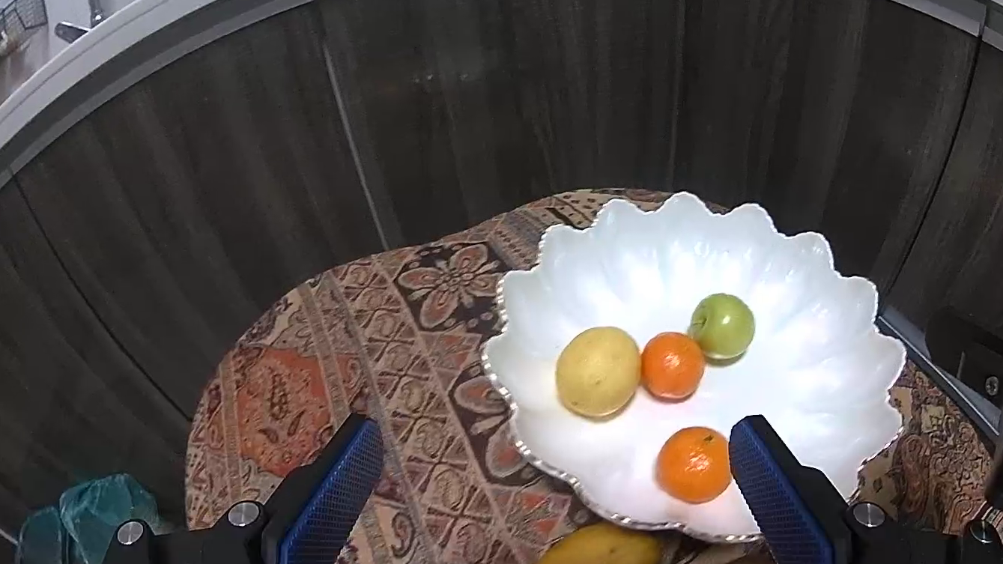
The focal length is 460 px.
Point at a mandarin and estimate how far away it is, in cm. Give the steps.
Pixel: (672, 365)
Edges: (673, 332), (673, 402)
Span in pixels = 402 − 332 = 70 px
Real span ≈ 4.8 cm
Depth = focal length × real span / span in pixels = 460 × 4.8 / 70 = 31.5 cm
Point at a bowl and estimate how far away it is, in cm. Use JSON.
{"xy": [846, 383], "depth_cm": 27.7}
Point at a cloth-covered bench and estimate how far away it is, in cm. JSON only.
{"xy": [412, 383], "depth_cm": 33.9}
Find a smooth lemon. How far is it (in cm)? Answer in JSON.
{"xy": [597, 370], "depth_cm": 27.7}
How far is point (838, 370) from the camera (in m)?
0.29
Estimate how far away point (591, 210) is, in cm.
48.6
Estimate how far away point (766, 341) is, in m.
0.34
